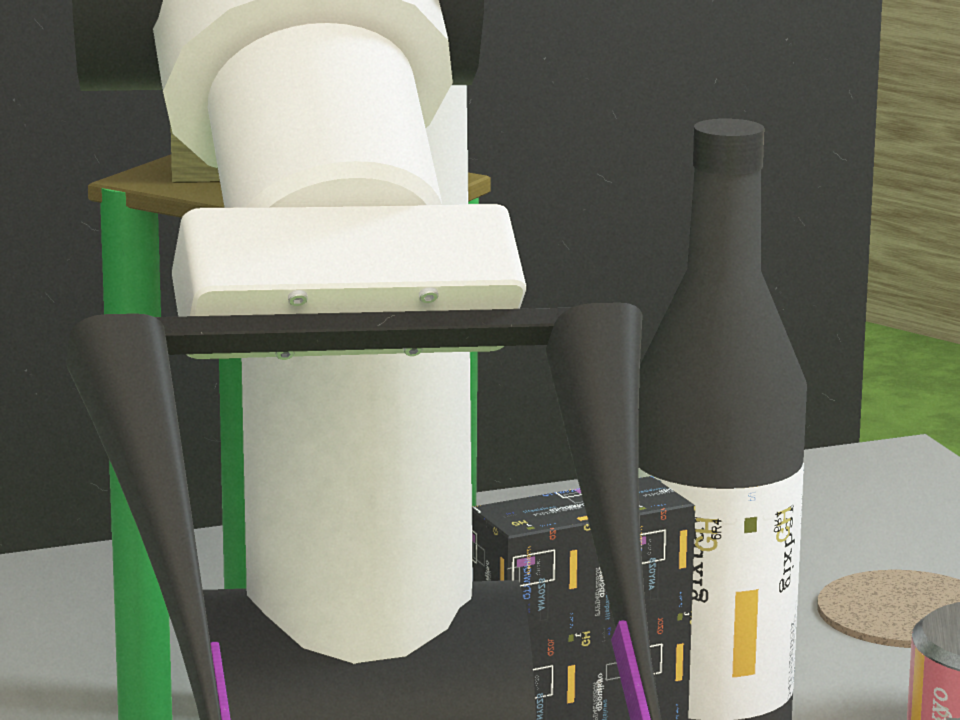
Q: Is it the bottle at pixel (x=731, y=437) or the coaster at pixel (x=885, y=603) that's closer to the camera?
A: the bottle
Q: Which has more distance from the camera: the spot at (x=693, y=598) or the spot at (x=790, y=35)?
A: the spot at (x=790, y=35)
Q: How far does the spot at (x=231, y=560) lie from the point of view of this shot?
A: 139 centimetres
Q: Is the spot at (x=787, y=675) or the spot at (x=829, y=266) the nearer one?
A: the spot at (x=787, y=675)
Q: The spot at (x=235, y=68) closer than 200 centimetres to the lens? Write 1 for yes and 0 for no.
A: 1
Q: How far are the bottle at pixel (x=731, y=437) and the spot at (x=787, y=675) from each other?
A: 13 centimetres
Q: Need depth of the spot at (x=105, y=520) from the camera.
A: 173 centimetres
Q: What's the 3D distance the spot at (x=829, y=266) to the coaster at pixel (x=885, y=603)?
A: 36 centimetres
